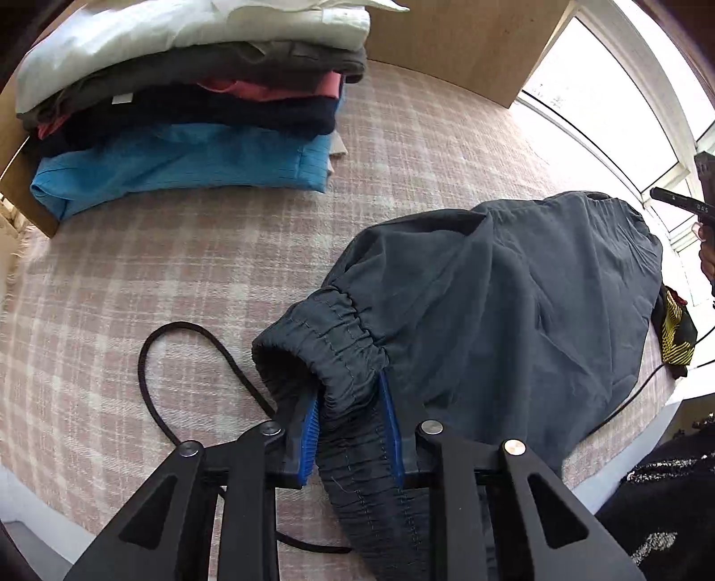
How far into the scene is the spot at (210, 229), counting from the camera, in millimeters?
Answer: The spot at (210, 229) sits about 158 millimeters away.
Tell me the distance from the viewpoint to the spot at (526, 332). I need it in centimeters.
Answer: 14.8 centimeters, roughly.
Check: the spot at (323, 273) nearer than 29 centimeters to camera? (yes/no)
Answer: yes
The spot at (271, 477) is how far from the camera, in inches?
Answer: Somewhere near 2.5 inches.
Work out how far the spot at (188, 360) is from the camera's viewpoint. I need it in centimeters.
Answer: That's 13.1 centimeters.
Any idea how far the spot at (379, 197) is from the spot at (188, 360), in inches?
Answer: The distance is about 6.7 inches.
